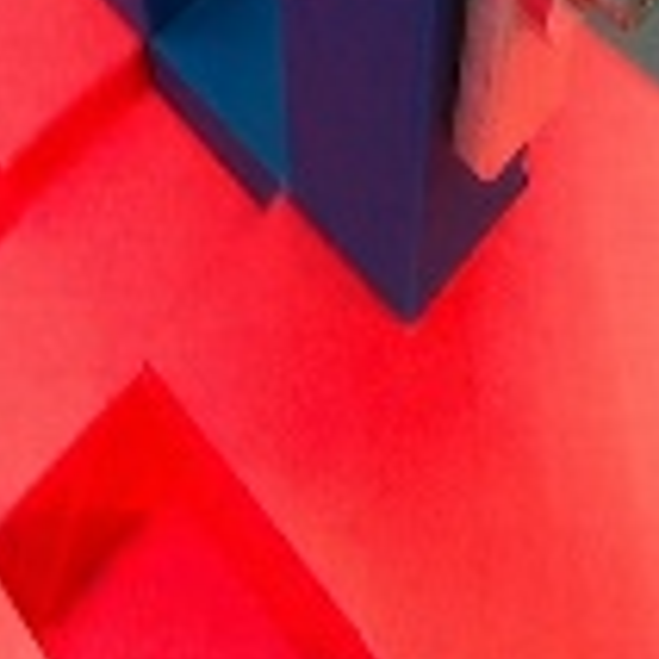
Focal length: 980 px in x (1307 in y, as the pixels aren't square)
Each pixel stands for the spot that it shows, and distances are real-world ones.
> So how far is pixel column 649, row 276 from pixel column 363, row 537? Tell me briefly.
It comes to 6.2 cm.
> Tell me the distance between pixel column 357, row 239 and pixel column 233, row 419. Tell me briefly.
Just about 3.0 cm.
> Please compute the straight-line distance between pixel column 438, row 152 and pixel column 400, row 202. Tell me briefly.
About 1.0 cm, straight-line.
> which is deeper pixel column 649, row 276 or pixel column 400, row 202
Tell me briefly.
That would be pixel column 649, row 276.
